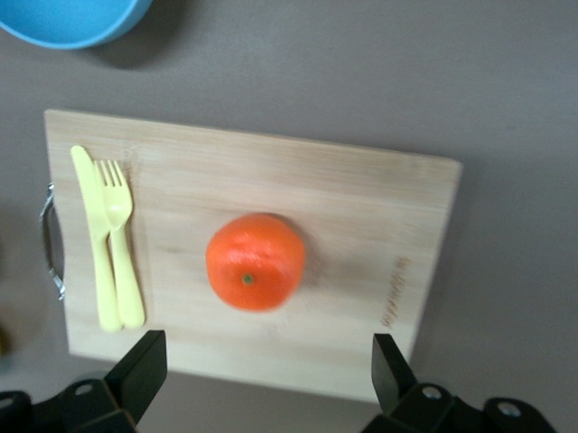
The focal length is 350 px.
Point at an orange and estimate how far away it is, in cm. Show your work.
Location: (256, 254)
Edge pixels: (206, 262), (304, 262)
Size in the image = 304 − 206 = 98 px
Real size ≈ 7.3 cm
Distance from the camera = focal length × real size / size in the image = 350 × 7.3 / 98 = 26.1 cm
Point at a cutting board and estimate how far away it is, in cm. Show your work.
Location: (368, 209)
Edge pixels: (62, 232), (429, 282)
Size in the image = √((429 − 62)² + (282 − 232)²) = 370 px
Real size ≈ 32.6 cm
Distance from the camera = focal length × real size / size in the image = 350 × 32.6 / 370 = 30.8 cm
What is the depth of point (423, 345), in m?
0.332
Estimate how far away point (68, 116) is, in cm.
27.6
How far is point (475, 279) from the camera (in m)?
0.307
